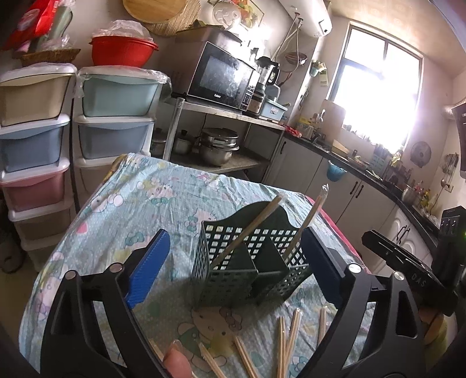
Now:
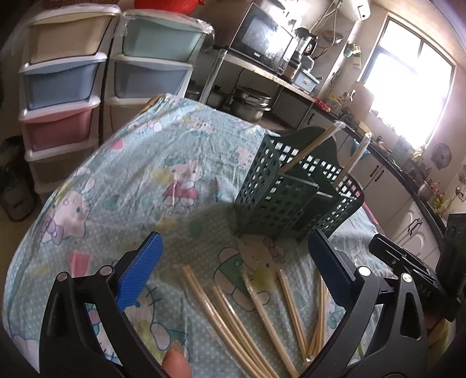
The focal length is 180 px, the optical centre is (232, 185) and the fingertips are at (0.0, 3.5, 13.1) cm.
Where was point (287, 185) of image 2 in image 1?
[224, 275]
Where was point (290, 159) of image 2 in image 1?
[235, 237]
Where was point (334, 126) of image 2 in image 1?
[279, 196]
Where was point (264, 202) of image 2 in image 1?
[208, 288]
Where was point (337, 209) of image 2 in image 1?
[289, 278]
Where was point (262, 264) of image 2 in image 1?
[218, 333]
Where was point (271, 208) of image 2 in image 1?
[217, 290]
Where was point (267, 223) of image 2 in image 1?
[218, 299]
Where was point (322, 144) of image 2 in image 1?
[267, 217]
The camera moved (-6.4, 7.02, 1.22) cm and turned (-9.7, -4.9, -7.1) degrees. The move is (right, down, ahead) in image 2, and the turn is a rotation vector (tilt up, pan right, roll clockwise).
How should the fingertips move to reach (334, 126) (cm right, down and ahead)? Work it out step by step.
In image 1: (279, 196)
Lens distortion: too large to triangulate
Depth ≈ 21.7 cm
Right of the camera ≈ 14.6 cm
Down from the camera ≈ -8.5 cm
From the fingertips = (right, down, depth) - fingertips = (14.6, -8.5, 21.7) - (0.0, 3.5, 13.1) = (14.6, -12.0, 8.6) cm
Is that point where the fingertips would close? no
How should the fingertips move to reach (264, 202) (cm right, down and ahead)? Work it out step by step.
In image 1: (208, 288)
Lens distortion: too large to triangulate
Depth ≈ 20.2 cm
Right of the camera = (x - centre x) · depth / focal length = (264 - 232) · 20.2 / 180 = 3.6 cm
Down from the camera = (y - centre y) · depth / focal length = (202 - 185) · 20.2 / 180 = 1.9 cm
From the fingertips = (right, down, depth) - fingertips = (3.6, 1.9, 20.2) - (0.0, 3.5, 13.1) = (3.6, -1.6, 7.1) cm
Is that point where the fingertips would close? no
